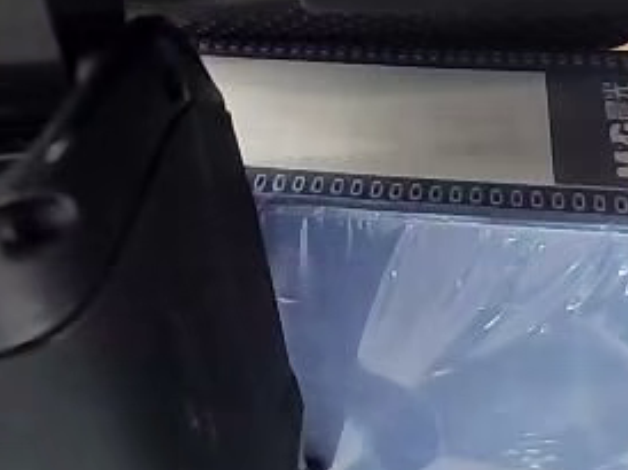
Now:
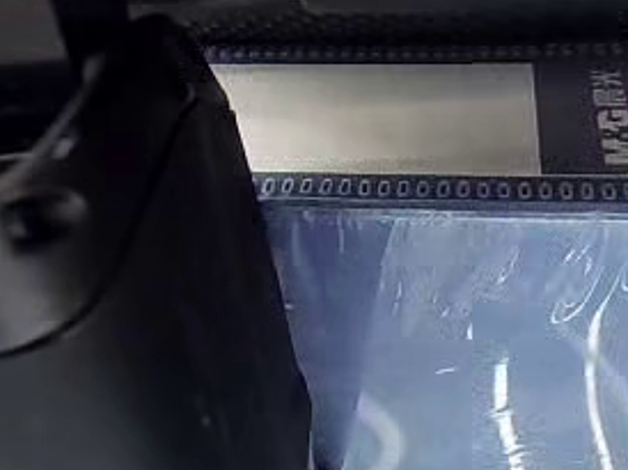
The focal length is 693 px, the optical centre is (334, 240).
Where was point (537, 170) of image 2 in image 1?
moved
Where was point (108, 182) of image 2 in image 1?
on the gripper
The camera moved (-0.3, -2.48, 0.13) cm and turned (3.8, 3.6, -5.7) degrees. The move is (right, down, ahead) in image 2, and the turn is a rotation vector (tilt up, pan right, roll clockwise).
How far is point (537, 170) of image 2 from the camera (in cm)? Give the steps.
In image 1: it moved, so can't triangulate
Depth: about 8.8 cm
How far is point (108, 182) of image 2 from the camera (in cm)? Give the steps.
In image 1: it moves with the camera, so can't triangulate
Depth: about 5.2 cm
